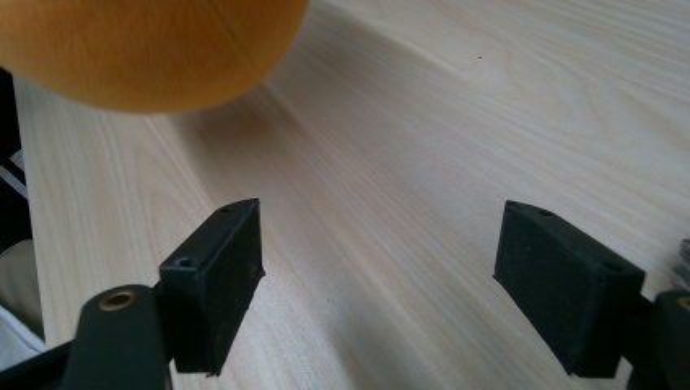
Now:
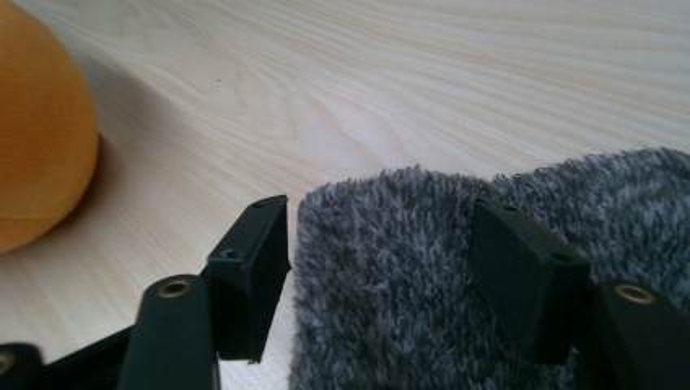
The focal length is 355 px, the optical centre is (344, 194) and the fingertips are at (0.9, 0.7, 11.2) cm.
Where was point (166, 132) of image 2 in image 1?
[419, 107]
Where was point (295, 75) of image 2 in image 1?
[590, 63]
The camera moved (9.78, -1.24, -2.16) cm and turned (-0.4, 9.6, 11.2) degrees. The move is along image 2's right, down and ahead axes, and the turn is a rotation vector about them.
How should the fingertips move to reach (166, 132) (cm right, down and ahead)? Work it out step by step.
Same point in image 1: (419, 107)
Lens distortion: small
Corrected for the turn = (419, 107) rotated by (0.4, -9.6, -11.2) degrees = (341, 99)
Disparity in x = 341 − 166 = 175 px
Pixels from centre = 341 − 344 = -3 px
Depth = (focal length × move right − pixels from centre × move ahead) ÷ disparity = (355 × 9.78 − (-3) × (-2.16)) ÷ 175 = (3471.9 − 6.48) ÷ 175 = 3465.42 ÷ 175 = 19.8 cm
Right of the camera = (x − centre x) × depth ÷ focal length = (166 − 344) × 19.8 ÷ 355 = -9.9 cm
Down from the camera = (y − centre y) × depth ÷ focal length = (132 − 194) × 19.8 ÷ 355 = -3.5 cm
From the fingertips = (right, down, depth) − fingertips = (-9.9, -3.5, 19.8) − (0.9, 0.7, 11.2) = (-10.8, -4.2, 8.6) cm
Between the fingers? no
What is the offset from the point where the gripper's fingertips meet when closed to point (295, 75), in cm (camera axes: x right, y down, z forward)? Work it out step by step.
Same point in image 1: (590, 63)
Lens distortion: small
Corrected for the turn = (590, 63) rotated by (0.4, -9.6, -11.2) degrees = (485, 36)
Disparity in x = 485 − 295 = 190 px
Pixels from centre = 485 − 344 = 141 px
Depth = (focal length × move right − pixels from centre × move ahead) ÷ disparity = (355 × 9.78 − 141 × (-2.16)) ÷ 190 = (3471.9 − (-304.56)) ÷ 190 = 3776.46 ÷ 190 = 19.9 cm
Right of the camera = (x − centre x) × depth ÷ focal length = (295 − 344) × 19.9 ÷ 355 = -2.7 cm
Down from the camera = (y − centre y) × depth ÷ focal length = (75 − 194) × 19.9 ÷ 355 = -6.7 cm
From the fingertips = (right, down, depth) − fingertips = (-2.7, -6.7, 19.9) − (0.9, 0.7, 11.2) = (-3.6, -7.4, 8.7) cm
Between the fingers? no
